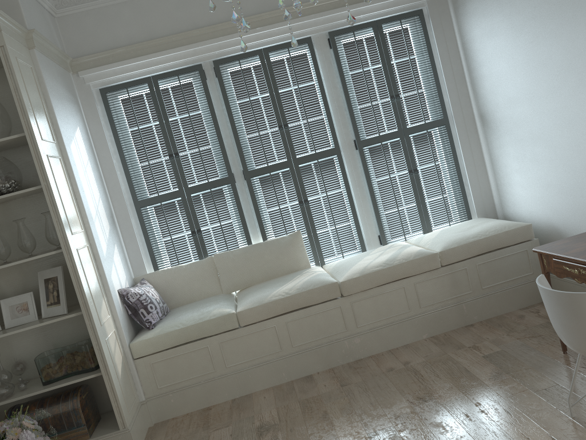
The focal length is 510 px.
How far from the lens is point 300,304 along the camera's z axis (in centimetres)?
371

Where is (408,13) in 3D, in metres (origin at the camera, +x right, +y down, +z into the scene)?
(1.00, -1.80, 4.42)

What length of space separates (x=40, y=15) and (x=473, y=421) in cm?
392

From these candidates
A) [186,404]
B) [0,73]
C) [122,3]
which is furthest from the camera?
[122,3]

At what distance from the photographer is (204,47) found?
425 centimetres

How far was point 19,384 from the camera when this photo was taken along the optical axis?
10.7ft

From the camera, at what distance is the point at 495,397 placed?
2782 millimetres

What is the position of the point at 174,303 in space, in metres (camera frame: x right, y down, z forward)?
(-0.98, 0.69, 4.20)

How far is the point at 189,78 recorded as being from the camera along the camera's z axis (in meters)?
4.31

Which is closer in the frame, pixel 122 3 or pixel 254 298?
pixel 254 298

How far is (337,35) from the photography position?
4368 millimetres

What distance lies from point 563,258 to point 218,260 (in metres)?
2.61

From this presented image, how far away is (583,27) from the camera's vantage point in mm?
3004

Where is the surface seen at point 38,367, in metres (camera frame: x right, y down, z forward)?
(-1.62, 0.94, 3.24)

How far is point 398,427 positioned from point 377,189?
2246 millimetres

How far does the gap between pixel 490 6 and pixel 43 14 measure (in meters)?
3.37

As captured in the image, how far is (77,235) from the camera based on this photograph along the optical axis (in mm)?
3273

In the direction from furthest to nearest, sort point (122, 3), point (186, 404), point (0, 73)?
point (122, 3) > point (186, 404) > point (0, 73)

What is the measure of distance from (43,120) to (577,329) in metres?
3.20

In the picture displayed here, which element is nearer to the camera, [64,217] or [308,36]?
[64,217]

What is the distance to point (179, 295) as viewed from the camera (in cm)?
420

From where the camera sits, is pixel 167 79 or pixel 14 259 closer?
pixel 14 259

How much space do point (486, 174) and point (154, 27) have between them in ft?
10.4
